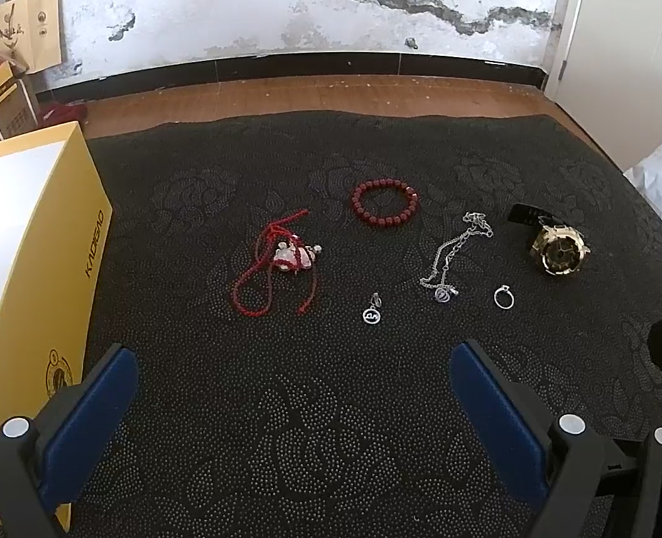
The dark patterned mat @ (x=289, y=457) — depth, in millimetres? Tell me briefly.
From the lens, the dark patterned mat @ (x=289, y=457) is about 222 mm away.
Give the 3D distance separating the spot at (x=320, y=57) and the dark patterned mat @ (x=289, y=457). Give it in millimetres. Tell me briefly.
From the spot at (x=320, y=57) to the dark patterned mat @ (x=289, y=457) it is 1568 mm.
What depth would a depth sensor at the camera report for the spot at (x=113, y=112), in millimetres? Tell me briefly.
The spot at (x=113, y=112) has a depth from the camera of 1303 mm.
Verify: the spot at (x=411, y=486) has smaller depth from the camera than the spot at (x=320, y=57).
Yes
